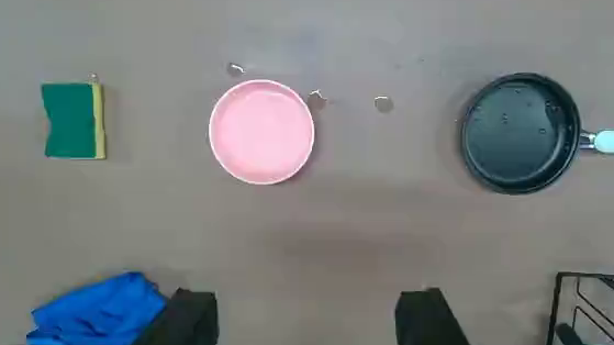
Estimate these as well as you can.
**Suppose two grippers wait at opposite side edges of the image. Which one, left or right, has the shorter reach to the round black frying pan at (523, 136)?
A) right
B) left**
A

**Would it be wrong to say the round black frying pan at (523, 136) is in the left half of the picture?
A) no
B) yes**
B

